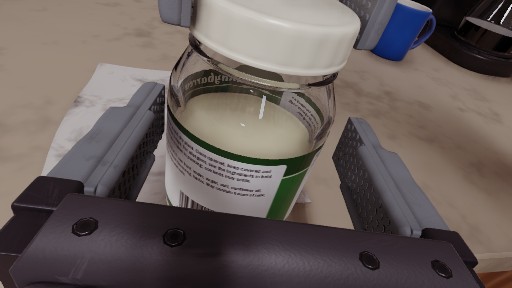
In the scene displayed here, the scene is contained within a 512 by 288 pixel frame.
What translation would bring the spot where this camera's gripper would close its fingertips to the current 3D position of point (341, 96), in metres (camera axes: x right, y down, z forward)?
(0.119, -0.055, 0.241)

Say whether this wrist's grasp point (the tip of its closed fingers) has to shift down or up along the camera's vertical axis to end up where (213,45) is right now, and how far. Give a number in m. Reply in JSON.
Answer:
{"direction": "up", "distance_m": 0.024}

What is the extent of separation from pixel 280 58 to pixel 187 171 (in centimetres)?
7.0

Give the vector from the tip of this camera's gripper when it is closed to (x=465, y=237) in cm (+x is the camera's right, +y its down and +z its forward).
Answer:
(18.1, 9.1, 9.2)

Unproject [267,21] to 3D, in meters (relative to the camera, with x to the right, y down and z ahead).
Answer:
(0.004, -0.039, 0.090)

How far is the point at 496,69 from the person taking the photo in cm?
60.4

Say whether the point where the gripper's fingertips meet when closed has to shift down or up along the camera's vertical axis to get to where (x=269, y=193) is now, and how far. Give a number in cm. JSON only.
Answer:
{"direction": "down", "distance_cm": 3.4}

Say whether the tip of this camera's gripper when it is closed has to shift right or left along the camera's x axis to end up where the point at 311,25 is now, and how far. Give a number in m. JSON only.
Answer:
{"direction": "right", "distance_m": 0.018}

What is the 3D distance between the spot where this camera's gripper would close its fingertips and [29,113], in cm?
21.4

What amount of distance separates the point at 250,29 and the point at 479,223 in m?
0.290

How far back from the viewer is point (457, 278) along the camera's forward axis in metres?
0.065

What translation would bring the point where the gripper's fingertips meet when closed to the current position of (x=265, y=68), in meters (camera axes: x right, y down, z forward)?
(0.004, -0.015, -0.054)

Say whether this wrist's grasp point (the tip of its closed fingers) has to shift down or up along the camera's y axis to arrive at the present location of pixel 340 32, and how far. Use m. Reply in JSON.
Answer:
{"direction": "up", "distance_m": 0.027}

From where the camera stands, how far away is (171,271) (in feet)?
0.175

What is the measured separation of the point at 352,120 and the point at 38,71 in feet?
1.027

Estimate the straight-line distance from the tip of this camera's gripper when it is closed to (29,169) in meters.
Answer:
0.171

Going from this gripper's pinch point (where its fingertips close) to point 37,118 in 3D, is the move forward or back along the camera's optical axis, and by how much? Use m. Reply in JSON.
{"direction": "forward", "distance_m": 0.089}

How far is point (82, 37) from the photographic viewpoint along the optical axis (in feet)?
1.187

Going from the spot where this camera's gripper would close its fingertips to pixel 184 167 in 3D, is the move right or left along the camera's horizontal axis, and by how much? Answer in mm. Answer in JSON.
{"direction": "left", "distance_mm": 33}

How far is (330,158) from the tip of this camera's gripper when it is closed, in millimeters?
155
